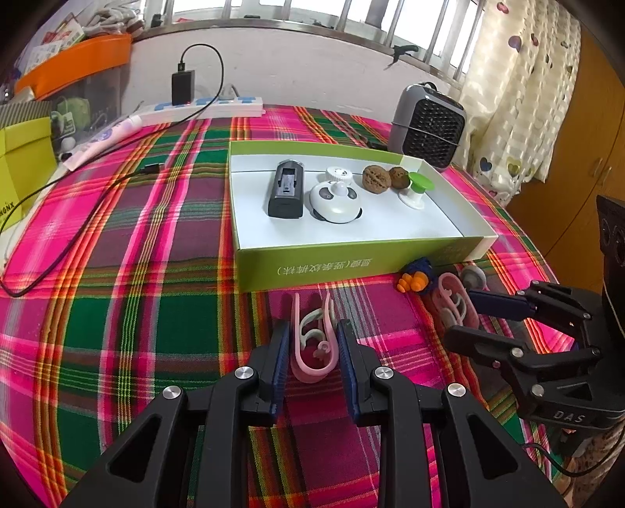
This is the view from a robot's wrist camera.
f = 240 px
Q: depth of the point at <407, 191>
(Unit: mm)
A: 253 millimeters
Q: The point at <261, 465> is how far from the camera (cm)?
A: 8.0 centimeters
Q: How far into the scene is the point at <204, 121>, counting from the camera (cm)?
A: 32.0 centimeters
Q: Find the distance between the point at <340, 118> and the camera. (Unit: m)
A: 0.455 meters
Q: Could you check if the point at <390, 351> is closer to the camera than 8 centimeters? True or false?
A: false
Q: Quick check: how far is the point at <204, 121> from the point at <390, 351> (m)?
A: 0.413 meters
